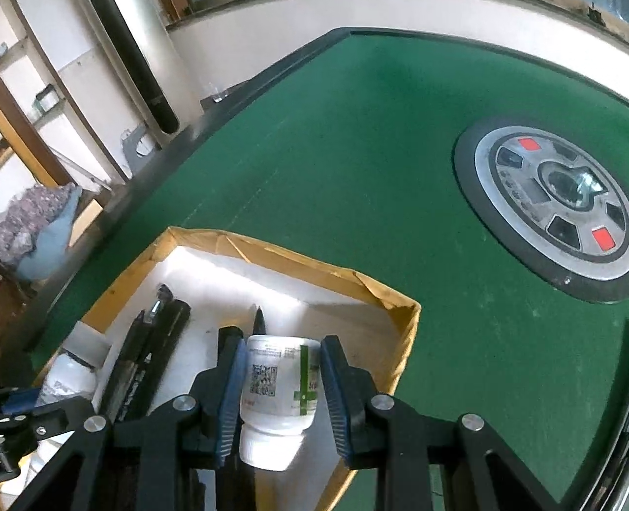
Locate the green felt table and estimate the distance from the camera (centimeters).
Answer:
(359, 156), 26.4 centimeters

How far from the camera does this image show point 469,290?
171 mm

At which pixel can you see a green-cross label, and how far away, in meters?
(280, 392), 0.107 meters

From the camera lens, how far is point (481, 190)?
216mm

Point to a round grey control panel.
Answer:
[551,215]

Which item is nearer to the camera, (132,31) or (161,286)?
(161,286)

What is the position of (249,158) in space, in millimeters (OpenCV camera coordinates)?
(-66, -101, 295)

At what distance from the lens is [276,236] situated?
0.224 metres

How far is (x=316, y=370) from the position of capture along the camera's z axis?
0.374 ft

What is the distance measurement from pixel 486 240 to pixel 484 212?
0.087 feet

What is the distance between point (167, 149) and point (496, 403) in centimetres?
43.3

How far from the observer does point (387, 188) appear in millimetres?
234

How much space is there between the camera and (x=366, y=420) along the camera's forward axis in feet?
0.246

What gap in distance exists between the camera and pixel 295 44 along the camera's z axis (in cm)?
119.0

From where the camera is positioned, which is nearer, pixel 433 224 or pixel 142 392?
pixel 142 392

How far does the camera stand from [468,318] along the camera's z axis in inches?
6.35

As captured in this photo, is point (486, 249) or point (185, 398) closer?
point (185, 398)

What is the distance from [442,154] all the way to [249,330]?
22.1cm

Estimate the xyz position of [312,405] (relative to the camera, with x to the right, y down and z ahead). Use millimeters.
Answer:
(0, 60, 111)

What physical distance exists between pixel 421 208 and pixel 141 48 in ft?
5.437
